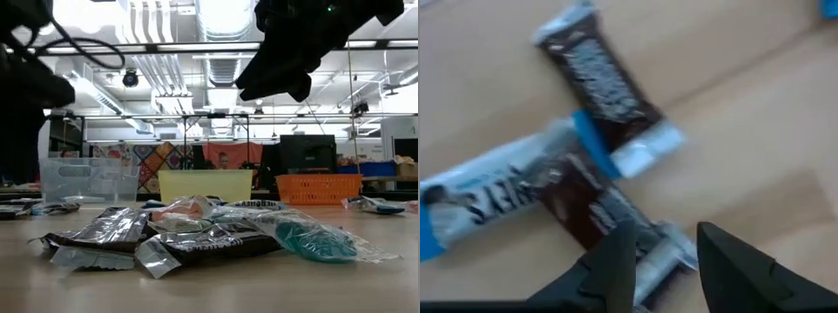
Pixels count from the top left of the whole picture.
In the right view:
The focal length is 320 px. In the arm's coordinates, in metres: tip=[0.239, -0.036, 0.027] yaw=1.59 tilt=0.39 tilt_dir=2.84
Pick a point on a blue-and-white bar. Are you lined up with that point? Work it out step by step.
Blue-and-white bar: pixel (469, 200)
Going straight down, the gripper lands at: (654, 225)
Offset right in the image ≈ -0.076 m
Offset up in the image ≈ 0.010 m
Image right, in the arm's axes = (cos(yaw), sin(yaw)) = (cos(1.59), sin(1.59)) = (-0.019, 1.000)
Image up, in the arm's axes = (-sin(yaw), cos(yaw)) = (-1.000, -0.019)
Move = offset right × image right + offset up × image up = -0.076 × (-0.019, 1.000) + 0.010 × (-1.000, -0.019) = (-0.009, -0.076) m
Goal = tip + move = (0.239, -0.036) + (-0.009, -0.076) = (0.230, -0.112) m
Length of the move = √((-0.009)² + (-0.076)²) = 0.077 m
Lined up (within 0.02 m)? 0.077 ≥ 0.02, so no
